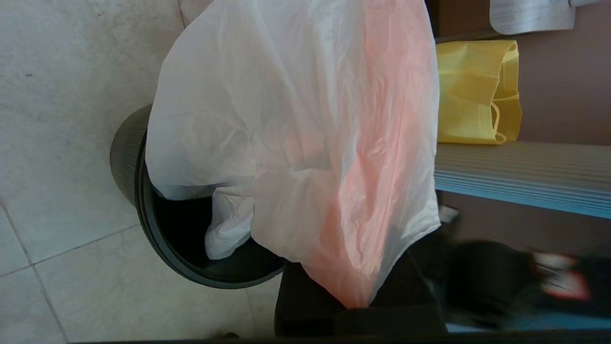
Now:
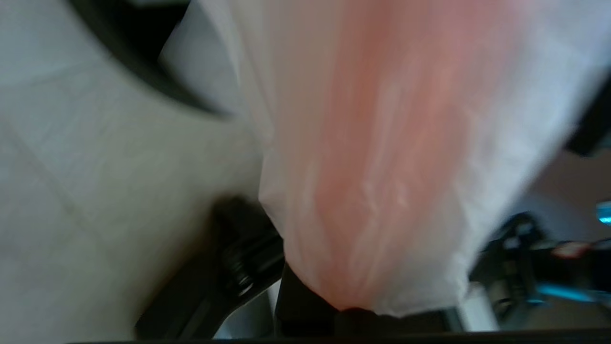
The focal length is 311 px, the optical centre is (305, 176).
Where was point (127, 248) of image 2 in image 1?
out of view
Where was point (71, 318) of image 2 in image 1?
out of view
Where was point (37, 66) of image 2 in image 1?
[75, 233]
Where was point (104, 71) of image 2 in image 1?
[125, 231]
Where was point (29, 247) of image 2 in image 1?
out of view
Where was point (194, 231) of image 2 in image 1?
out of view
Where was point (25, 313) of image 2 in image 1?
out of view
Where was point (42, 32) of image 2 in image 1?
[84, 207]
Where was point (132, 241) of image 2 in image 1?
out of view
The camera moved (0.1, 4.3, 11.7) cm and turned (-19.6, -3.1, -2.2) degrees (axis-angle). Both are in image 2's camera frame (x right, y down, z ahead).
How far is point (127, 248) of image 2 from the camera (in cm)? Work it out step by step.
Same point in image 1: out of view, so can't triangulate
Depth ≈ 50.6 cm
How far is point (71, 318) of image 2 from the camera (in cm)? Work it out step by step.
Same point in image 1: out of view, so can't triangulate
Depth ≈ 49.5 cm
